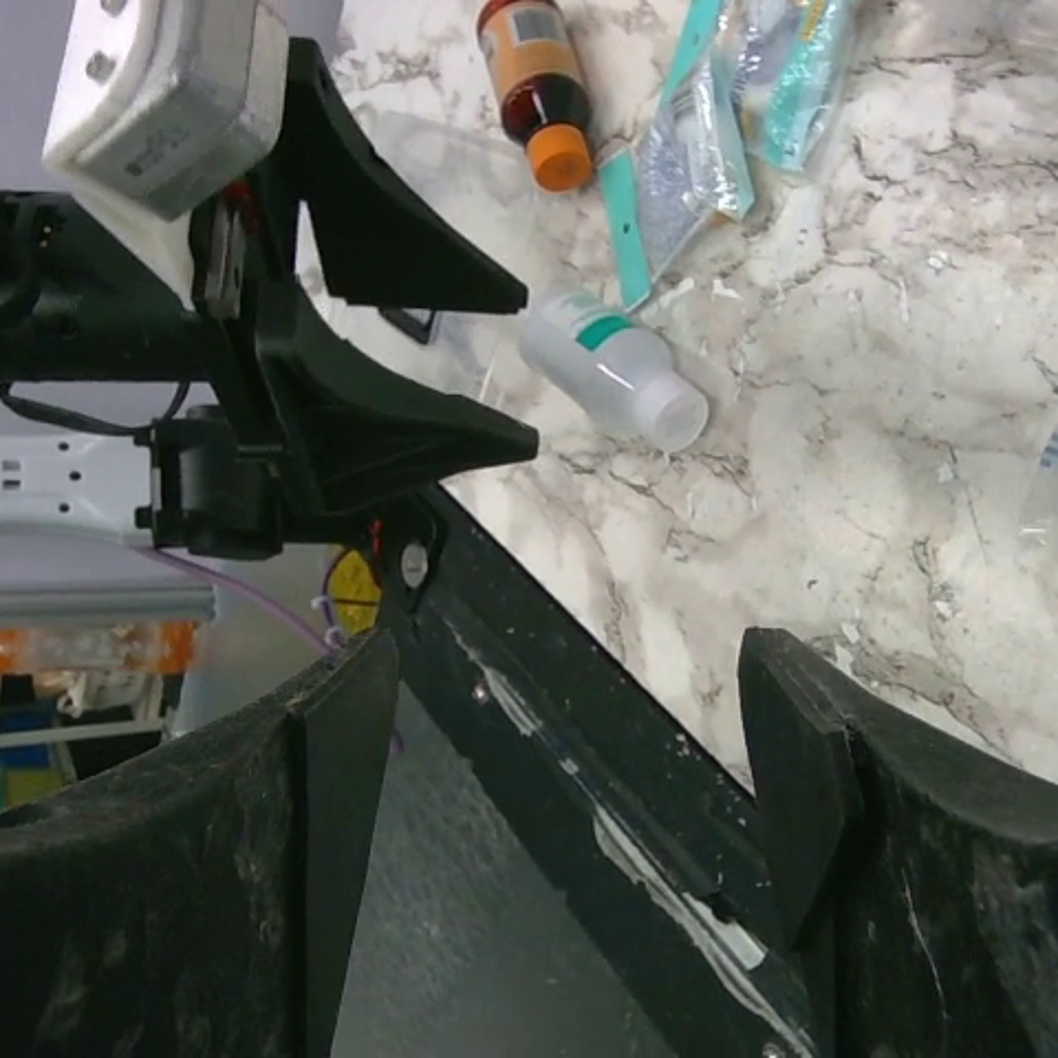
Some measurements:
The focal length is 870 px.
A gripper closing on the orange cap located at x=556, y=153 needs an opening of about 2.7 cm.
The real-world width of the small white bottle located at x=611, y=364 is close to 4.2 cm.
